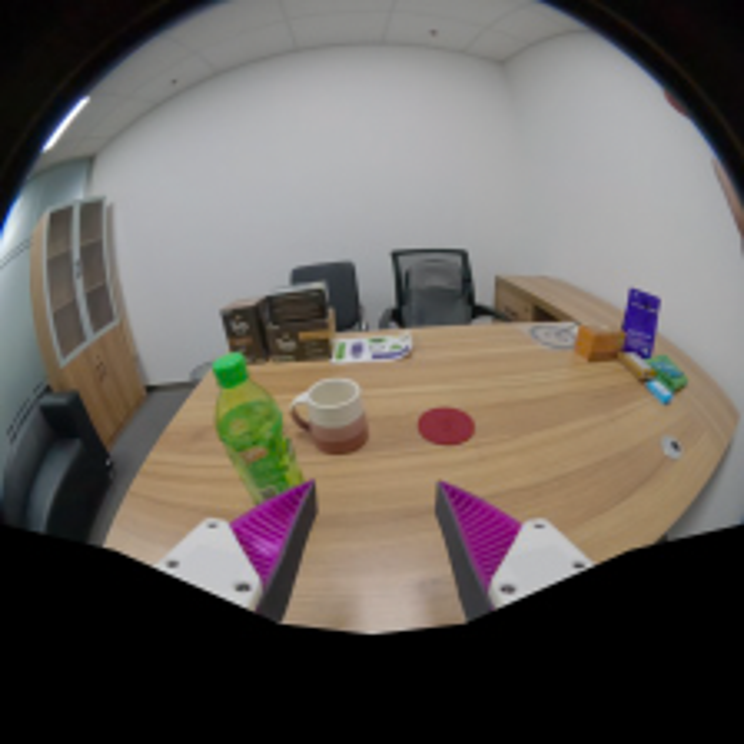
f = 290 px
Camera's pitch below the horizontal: 29°
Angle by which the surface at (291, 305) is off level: 89°
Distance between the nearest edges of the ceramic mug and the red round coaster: 7.9 cm
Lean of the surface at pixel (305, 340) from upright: 0°
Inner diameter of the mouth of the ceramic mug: 6.6 cm
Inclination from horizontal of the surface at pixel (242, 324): 89°
